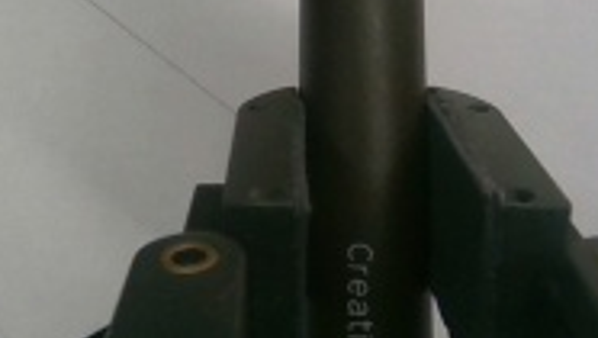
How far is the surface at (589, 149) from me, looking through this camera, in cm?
22.1 centimetres.

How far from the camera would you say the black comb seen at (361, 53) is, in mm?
90 millimetres.

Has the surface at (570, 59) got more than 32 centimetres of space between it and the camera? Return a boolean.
False

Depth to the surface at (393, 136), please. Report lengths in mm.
91 millimetres.

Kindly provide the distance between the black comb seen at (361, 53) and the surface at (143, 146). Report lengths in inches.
5.6 inches.

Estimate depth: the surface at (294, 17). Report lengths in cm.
24.1 centimetres.

